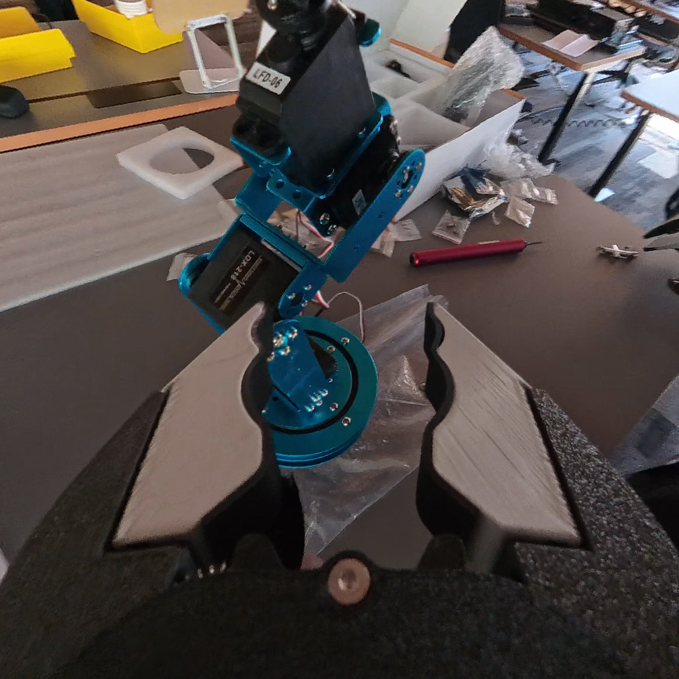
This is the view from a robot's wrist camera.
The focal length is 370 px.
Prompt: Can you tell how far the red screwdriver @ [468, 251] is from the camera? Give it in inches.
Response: 18.7 inches

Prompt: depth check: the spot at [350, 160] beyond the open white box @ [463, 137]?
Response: nope

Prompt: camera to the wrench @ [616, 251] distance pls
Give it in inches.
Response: 20.1 inches

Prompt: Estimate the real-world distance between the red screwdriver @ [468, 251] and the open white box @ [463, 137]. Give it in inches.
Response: 6.8 inches

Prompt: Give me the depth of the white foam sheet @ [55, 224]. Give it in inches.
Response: 17.9 inches

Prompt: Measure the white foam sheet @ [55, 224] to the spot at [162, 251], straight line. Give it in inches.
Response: 5.2 inches

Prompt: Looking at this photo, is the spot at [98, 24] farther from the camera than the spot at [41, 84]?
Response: yep

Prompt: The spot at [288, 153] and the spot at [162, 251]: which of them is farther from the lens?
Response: the spot at [162, 251]

